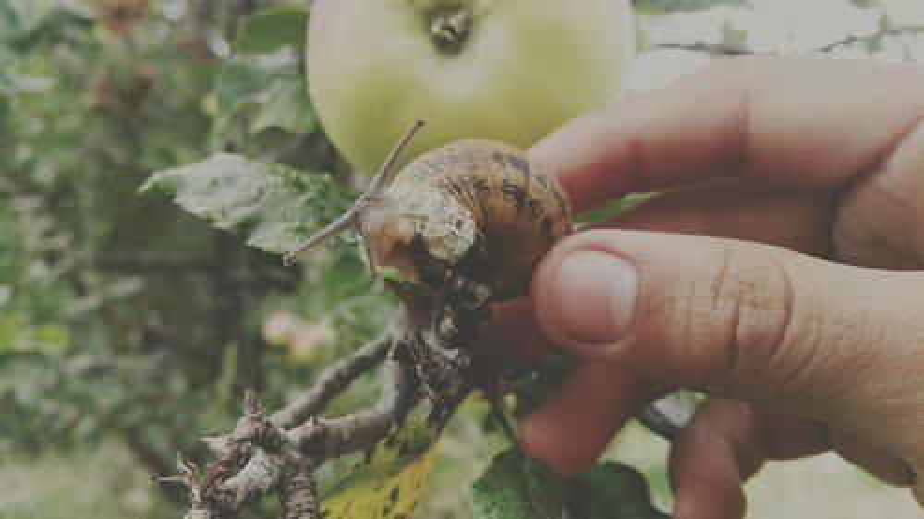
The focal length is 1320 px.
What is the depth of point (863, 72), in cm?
32.5
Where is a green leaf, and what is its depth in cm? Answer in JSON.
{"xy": [254, 198], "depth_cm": 28.9}
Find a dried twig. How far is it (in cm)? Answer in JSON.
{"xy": [313, 434], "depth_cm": 22.2}
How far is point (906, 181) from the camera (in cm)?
32.3
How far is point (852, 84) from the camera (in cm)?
32.7
